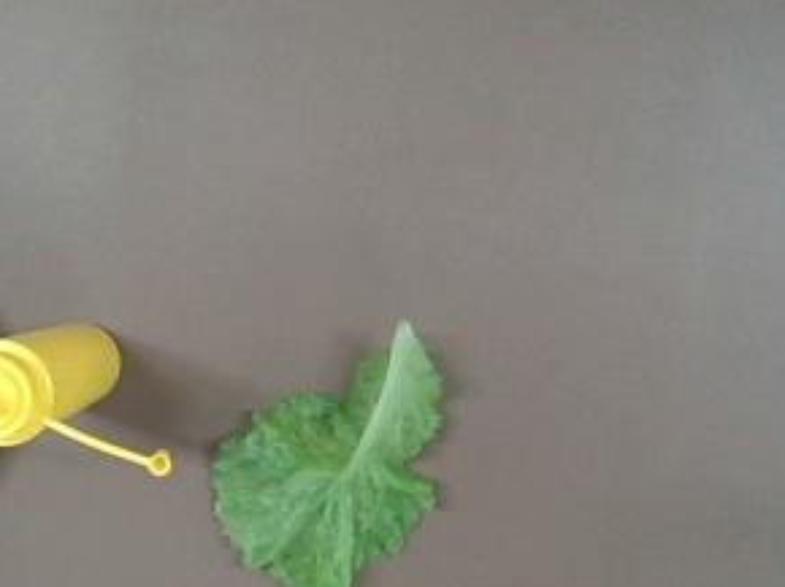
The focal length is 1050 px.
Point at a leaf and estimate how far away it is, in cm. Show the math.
Location: (318, 488)
Opposite edges: (236, 546), (441, 418)
Span in pixels = √((441 − 236)² + (546 − 418)²) = 242 px
Actual span ≈ 13.9 cm
Distance = focal length × actual span / span in pixels = 1050 × 13.9 / 242 = 60.3 cm
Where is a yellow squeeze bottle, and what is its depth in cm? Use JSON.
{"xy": [17, 385], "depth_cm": 44.9}
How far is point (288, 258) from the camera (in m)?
0.59
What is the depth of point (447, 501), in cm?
60.7
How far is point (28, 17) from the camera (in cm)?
57.9
